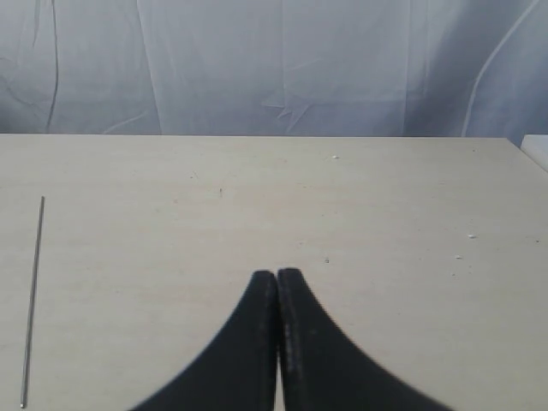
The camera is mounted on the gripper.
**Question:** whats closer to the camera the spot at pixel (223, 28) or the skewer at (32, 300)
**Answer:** the skewer at (32, 300)

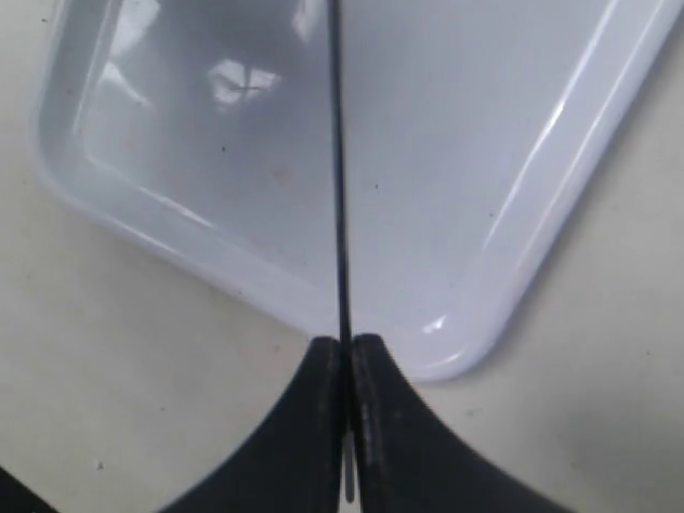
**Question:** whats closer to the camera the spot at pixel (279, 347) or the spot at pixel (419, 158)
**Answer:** the spot at pixel (419, 158)

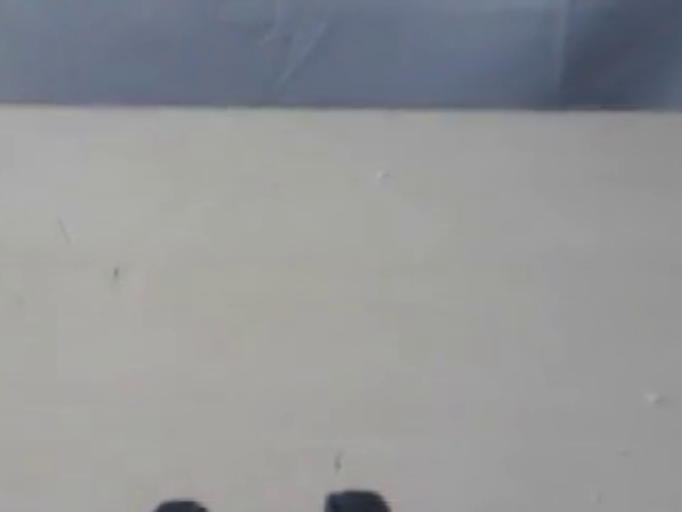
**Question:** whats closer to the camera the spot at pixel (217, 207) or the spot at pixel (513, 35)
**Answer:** the spot at pixel (217, 207)

